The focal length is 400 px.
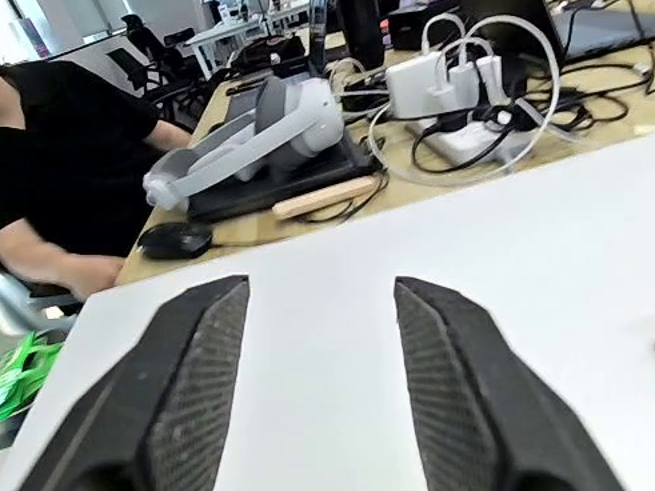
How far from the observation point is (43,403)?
14.27 inches

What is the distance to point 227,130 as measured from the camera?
70.4 centimetres

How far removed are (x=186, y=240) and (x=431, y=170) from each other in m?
0.32

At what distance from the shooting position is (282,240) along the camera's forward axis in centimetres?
49.1

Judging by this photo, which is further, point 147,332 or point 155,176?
point 155,176

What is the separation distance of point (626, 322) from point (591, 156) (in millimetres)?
239

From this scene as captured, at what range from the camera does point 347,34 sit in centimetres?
104.8

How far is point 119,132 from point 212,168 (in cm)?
52.9

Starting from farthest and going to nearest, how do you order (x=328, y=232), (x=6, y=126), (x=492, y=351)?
(x=6, y=126) → (x=328, y=232) → (x=492, y=351)

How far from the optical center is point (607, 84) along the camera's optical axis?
0.59 meters

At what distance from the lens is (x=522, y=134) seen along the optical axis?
49.1 centimetres

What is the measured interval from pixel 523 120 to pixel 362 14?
675mm

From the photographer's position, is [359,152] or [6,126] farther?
[6,126]

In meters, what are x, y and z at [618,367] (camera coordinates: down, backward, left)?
(0.075, -0.246, -0.179)

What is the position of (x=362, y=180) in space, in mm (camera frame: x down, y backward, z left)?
(-84, -536, -45)

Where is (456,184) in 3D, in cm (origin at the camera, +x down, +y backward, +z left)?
(-7.1, -48.6, -15.3)

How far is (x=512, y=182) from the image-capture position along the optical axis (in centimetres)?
44.6

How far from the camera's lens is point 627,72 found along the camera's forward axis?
0.60 m

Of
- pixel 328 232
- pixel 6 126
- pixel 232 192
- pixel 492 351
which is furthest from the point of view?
pixel 6 126

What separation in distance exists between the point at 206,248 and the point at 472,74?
40.2 cm

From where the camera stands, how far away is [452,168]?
502 mm

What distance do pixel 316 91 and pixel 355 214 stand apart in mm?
187
